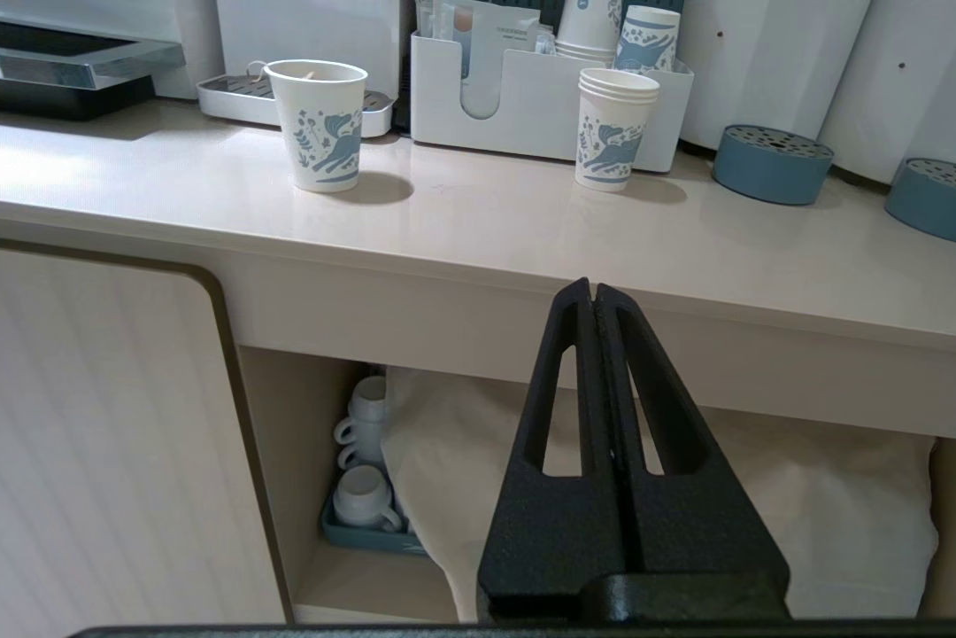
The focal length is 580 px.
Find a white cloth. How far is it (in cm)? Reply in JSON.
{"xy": [831, 477], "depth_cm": 69.1}
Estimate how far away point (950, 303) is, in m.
0.467
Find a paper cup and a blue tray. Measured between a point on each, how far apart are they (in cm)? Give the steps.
Paper cup: pixel (646, 45), depth ≈ 56.8 cm
Blue tray: pixel (348, 537), depth ≈ 74.2 cm
Difference in the image plane ≈ 65.0 cm
Depth difference = 74.2 − 56.8 = 17.4 cm
Straight-line distance = √(difference in the image plane² + depth difference²) = √(65.0² + 17.4²) = 67.3 cm
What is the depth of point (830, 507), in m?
0.691
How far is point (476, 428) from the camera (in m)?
0.710
